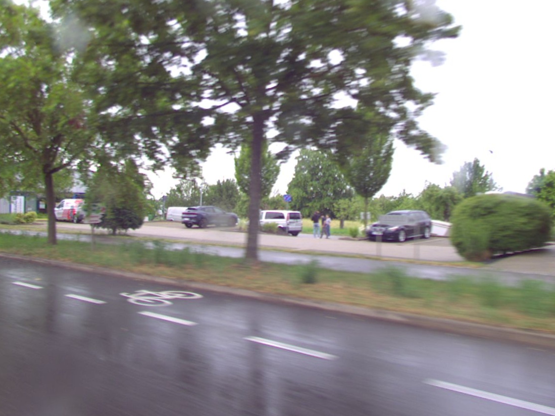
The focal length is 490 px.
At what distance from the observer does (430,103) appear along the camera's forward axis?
9.57 metres

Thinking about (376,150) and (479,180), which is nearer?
(376,150)

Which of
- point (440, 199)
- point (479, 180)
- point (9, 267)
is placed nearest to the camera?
point (9, 267)

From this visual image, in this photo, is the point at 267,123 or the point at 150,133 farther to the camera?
the point at 150,133

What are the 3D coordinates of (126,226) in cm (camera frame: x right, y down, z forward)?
(-648, 77, 2120)

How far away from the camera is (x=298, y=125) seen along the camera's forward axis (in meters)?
11.1

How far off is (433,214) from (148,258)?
29.9 metres

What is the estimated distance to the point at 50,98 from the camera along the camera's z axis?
12.4 meters

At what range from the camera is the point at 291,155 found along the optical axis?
36.2ft

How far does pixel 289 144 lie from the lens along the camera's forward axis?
1162 cm

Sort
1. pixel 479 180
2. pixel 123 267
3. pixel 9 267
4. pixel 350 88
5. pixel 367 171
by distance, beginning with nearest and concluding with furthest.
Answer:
pixel 350 88 → pixel 123 267 → pixel 9 267 → pixel 367 171 → pixel 479 180

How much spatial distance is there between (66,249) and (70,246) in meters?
1.41

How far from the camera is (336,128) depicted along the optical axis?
11913 millimetres

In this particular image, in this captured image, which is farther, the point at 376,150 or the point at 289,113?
the point at 376,150

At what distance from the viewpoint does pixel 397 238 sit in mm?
23823

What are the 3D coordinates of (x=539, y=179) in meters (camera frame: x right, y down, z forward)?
(22.81, -2.42, 43.14)

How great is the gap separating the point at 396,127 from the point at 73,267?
7.42m

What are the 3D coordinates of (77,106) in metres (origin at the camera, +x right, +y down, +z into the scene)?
(-4.77, -2.37, 11.68)

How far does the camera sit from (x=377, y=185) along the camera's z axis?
85.9 feet

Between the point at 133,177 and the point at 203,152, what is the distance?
472cm

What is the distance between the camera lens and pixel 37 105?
12199 mm

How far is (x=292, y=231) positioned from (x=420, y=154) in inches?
1044

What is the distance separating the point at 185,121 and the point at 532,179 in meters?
42.2
